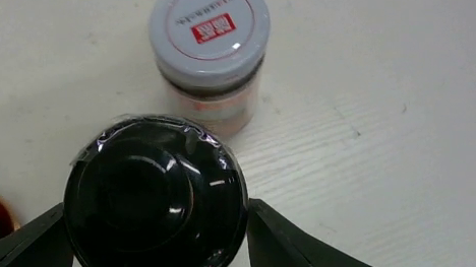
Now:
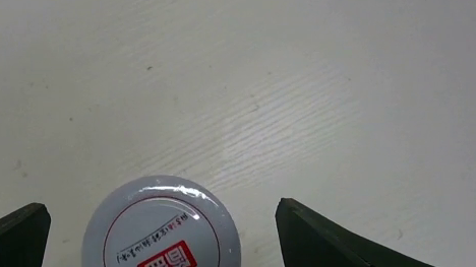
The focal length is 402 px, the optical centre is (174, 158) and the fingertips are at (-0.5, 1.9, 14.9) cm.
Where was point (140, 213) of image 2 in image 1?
out of view
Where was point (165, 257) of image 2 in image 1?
[212, 23]
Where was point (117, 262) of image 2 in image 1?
[176, 24]
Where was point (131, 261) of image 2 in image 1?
[186, 24]
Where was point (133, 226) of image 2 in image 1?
[190, 3]
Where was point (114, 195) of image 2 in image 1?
out of view
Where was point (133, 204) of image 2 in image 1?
out of view
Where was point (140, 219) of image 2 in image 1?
out of view
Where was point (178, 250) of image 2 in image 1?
[222, 19]
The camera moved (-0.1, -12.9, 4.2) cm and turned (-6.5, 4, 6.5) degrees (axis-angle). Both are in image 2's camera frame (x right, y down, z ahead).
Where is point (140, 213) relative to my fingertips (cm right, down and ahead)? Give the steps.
Same point in image 1: out of view, so can't triangulate
Estimated depth ~ 15.4 cm
Right of the camera = (x - centre x) * depth / focal length = (140 - 174) * 15.4 / 402 = -1.3 cm
Down from the camera = (y - centre y) * depth / focal length = (213 - 158) * 15.4 / 402 = 2.1 cm
Offset = (right, down, depth) - fingertips = (-1.3, 2.1, 15.4) - (-0.5, 1.9, 14.9) = (-0.8, 0.2, 0.5) cm
Between the fingers? yes
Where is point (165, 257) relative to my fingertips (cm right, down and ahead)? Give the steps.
Same point in image 1: (212, 23)
Lens distortion: small
Corrected for the turn = (212, 23) rotated by (6.5, -4, -6.5) degrees = (166, -31)
Disparity in y = -31 - 257 = -288 px
Pixels from centre = -31 - 158 = -189 px
Depth = (focal length * move down - pixels from centre * move ahead) / disparity = (402 * (-12.9) - (-189) * 4.2) / (-288) = (-5185.8 - (-793.8)) / (-288) = -4392 / (-288) = 15.2 cm
Right of the camera = (x - centre x) * depth / focal length = (165 - 174) * 15.2 / 402 = -0.3 cm
Down from the camera = (y - centre y) * depth / focal length = (257 - 158) * 15.2 / 402 = 3.7 cm
Offset = (right, down, depth) - fingertips = (-0.3, 3.7, 15.2) - (-0.5, 1.9, 14.9) = (0.2, 1.8, 0.3) cm
Between the fingers? maybe
